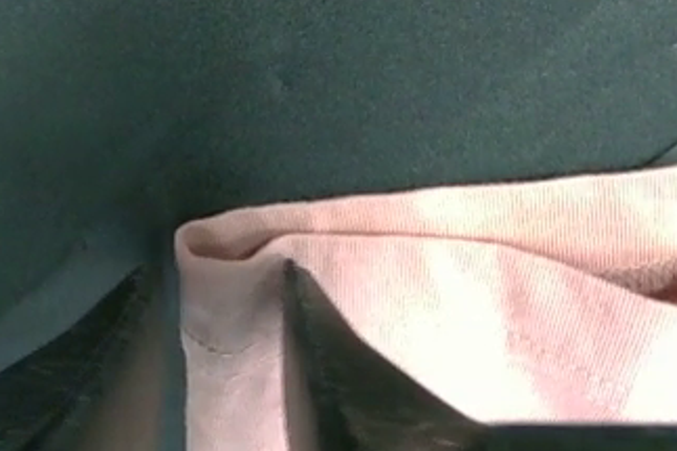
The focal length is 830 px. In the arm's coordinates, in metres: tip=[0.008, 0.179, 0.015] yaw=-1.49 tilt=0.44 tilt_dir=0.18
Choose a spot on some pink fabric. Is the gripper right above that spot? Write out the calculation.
Pink fabric: at (560, 282)
Going straight down, the gripper lands at: (219, 281)
Error right in the picture: about 0.060 m
Error up in the picture: about 0.002 m
Picture right, in the arm's axes = (cos(yaw), sin(yaw)) = (cos(-1.49), sin(-1.49)) = (0.081, -0.997)
Picture up, in the arm's axes = (-sin(yaw), cos(yaw)) = (0.997, 0.081)
Move = error right * picture right + error up * picture up = 0.060 * (0.081, -0.997) + 0.002 * (0.997, 0.081) = (0.007, -0.060) m
New position = tip + move = (0.008, 0.179) + (0.007, -0.060) = (0.015, 0.119) m
Distance to move = sqrt(0.007^2 + (-0.060)^2) = 0.060 m
Lined up (within 0.02 m)? 0.060 >= 0.02, so no
